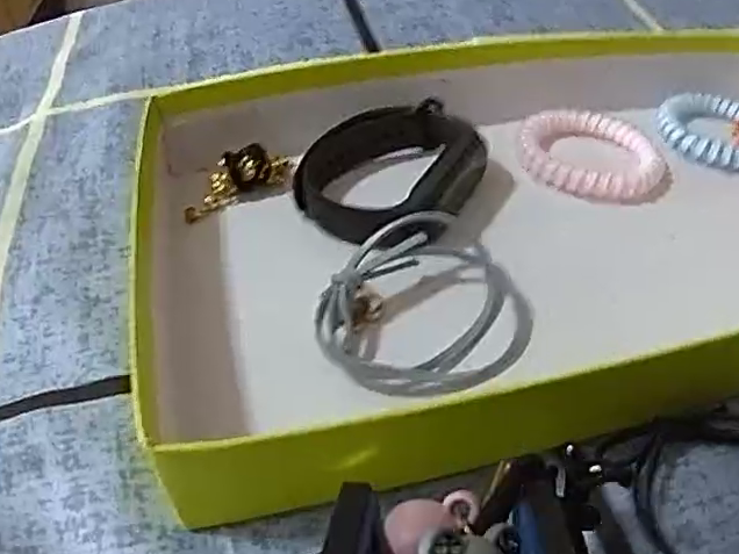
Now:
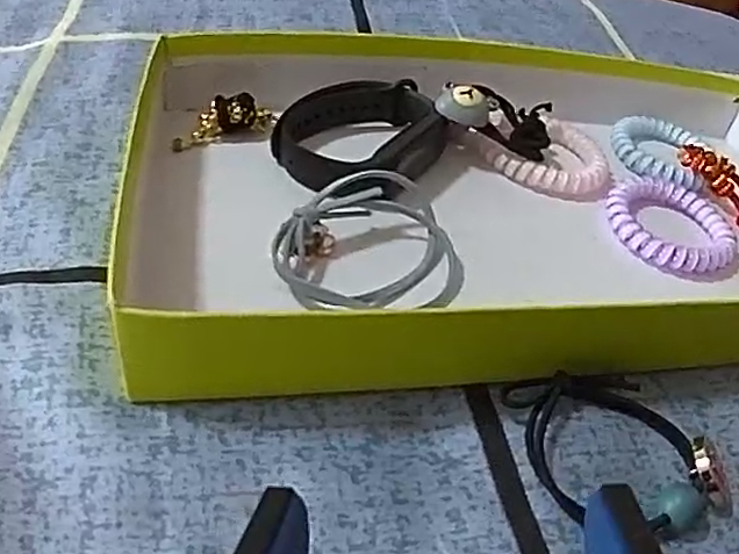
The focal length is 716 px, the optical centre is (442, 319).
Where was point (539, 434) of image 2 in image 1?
[647, 492]
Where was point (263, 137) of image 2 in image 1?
[283, 189]
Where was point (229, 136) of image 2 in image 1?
[246, 194]
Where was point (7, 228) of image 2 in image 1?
[21, 342]
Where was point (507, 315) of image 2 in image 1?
[596, 370]
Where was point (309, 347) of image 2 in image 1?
[379, 444]
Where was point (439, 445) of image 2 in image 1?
hidden
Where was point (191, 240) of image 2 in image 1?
[223, 326]
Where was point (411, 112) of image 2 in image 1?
[441, 134]
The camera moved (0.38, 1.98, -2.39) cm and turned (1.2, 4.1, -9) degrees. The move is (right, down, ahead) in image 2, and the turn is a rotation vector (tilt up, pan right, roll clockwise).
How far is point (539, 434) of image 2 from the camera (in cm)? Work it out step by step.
In image 1: (647, 492)
Lens distortion: too large to triangulate
Depth by eye ≈ 18.7 cm
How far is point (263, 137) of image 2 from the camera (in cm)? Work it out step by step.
In image 1: (283, 189)
Lens distortion: too large to triangulate
Depth by eye ≈ 26.0 cm
